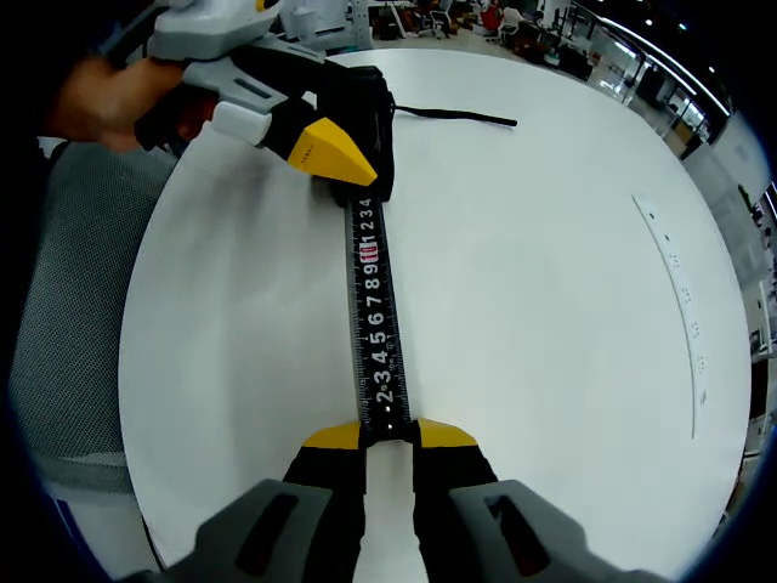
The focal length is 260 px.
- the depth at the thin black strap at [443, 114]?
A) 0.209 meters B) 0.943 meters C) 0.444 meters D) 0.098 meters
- A) 0.209 meters
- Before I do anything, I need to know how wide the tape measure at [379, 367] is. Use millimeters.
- 23 millimeters
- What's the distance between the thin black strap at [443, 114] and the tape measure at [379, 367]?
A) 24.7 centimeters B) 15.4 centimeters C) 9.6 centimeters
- A) 24.7 centimeters
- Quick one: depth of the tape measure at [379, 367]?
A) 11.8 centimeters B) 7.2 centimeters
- A) 11.8 centimeters
